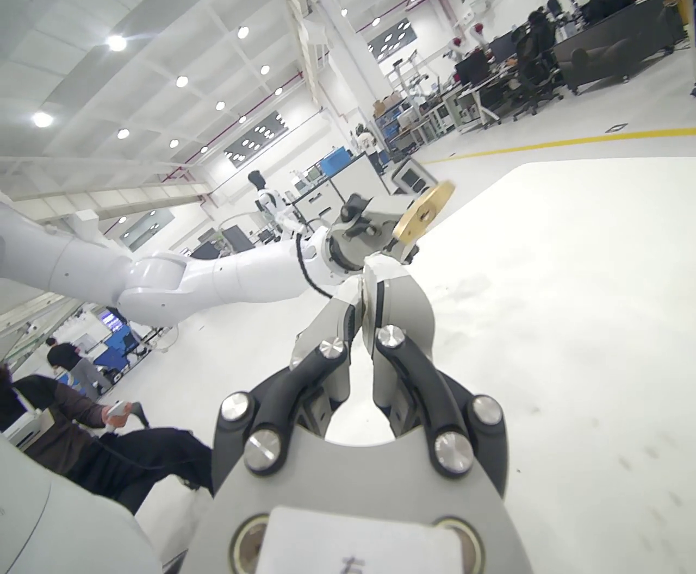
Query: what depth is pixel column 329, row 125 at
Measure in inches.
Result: 239 inches, roughly.
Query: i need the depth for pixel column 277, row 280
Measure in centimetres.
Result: I'd say 42 centimetres.
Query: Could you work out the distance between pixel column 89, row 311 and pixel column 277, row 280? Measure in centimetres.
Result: Close to 688 centimetres.
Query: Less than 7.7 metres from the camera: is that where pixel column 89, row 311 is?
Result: Yes.
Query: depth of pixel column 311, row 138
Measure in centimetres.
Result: Its depth is about 608 centimetres.
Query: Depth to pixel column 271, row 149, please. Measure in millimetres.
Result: 6059 millimetres from the camera.
